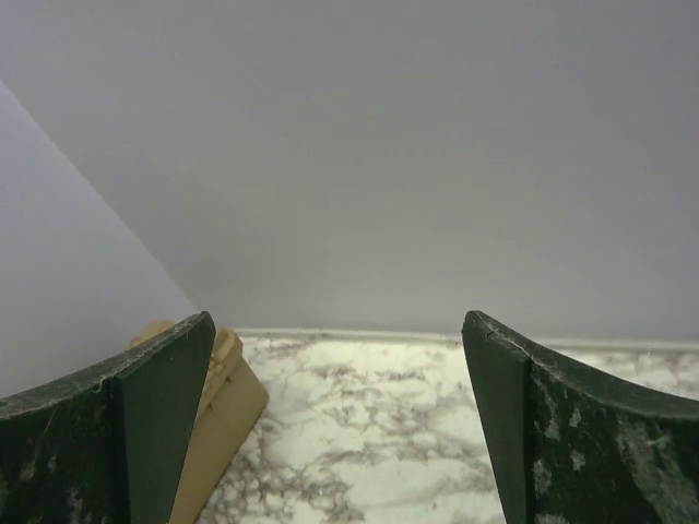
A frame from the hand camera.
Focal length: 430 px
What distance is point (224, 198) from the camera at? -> I'd estimate 807 millimeters.
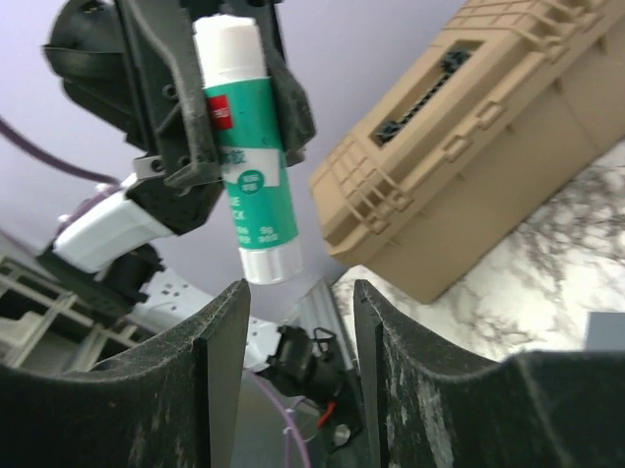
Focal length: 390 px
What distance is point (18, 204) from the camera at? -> I'd estimate 714 millimeters.
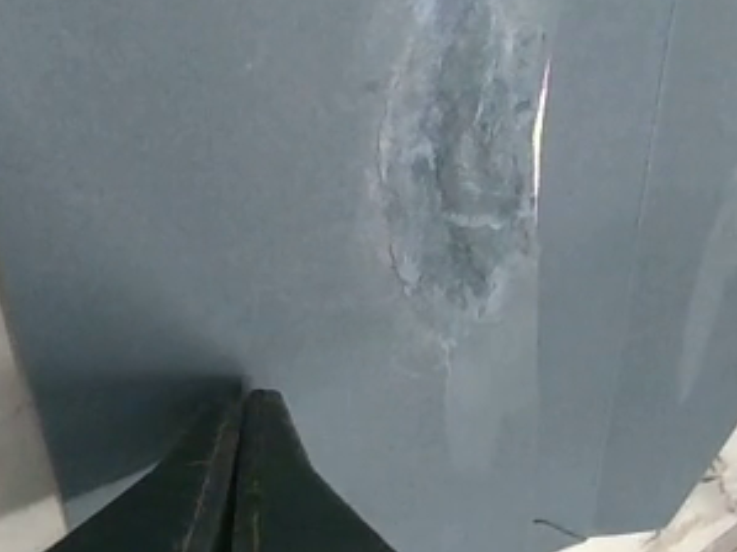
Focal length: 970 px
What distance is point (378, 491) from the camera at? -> I'd estimate 180 millimeters.
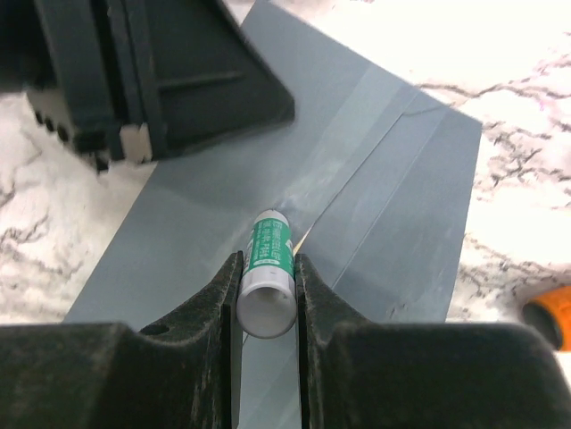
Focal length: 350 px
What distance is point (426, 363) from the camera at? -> I'd estimate 31 millimeters.
